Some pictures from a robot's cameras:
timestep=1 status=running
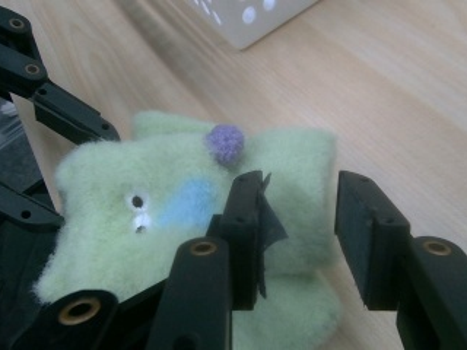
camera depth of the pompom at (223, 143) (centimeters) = 10
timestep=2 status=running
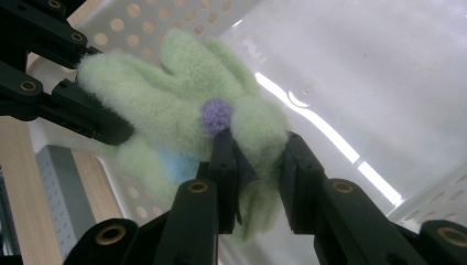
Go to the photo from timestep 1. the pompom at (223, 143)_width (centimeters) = 1
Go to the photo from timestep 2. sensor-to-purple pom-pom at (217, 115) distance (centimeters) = 9
